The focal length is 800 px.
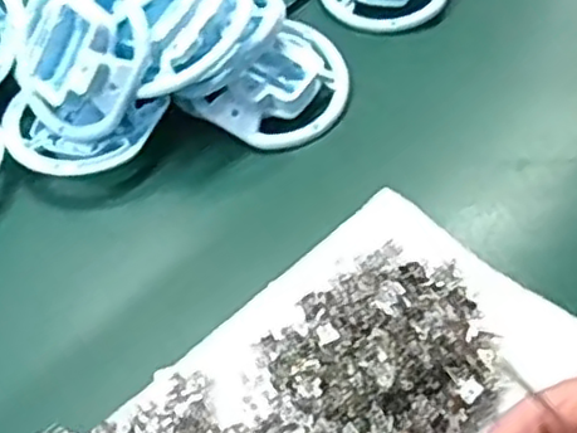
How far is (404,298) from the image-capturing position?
15.92 inches

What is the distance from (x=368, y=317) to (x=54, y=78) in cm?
25.2

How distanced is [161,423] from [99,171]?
0.20 metres

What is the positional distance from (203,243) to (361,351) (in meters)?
0.15

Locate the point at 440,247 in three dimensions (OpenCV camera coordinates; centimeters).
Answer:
(8.4, 1.7, 44.0)

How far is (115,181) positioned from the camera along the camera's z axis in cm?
51.6

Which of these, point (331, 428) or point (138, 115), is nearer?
point (331, 428)

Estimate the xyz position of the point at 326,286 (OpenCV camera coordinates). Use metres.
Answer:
(0.020, 0.037, 0.427)

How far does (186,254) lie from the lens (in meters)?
0.49

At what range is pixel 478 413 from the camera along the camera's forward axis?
1.220 ft

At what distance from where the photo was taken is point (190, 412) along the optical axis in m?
0.38

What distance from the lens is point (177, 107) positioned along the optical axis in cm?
54.3

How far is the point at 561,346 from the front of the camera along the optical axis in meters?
0.39

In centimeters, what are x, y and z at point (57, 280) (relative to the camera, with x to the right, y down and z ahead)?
(-13.5, 3.7, 47.4)

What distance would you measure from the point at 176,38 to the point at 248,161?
0.09 m

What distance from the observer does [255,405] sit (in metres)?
0.39

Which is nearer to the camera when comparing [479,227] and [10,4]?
[479,227]

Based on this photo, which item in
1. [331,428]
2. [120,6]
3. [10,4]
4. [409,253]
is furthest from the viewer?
[10,4]

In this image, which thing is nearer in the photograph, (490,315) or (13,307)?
(490,315)

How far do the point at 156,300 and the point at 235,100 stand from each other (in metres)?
0.14

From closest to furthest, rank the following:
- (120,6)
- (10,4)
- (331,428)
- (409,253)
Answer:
(331,428), (409,253), (120,6), (10,4)

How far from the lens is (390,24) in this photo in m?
0.59

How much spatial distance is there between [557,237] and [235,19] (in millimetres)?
236
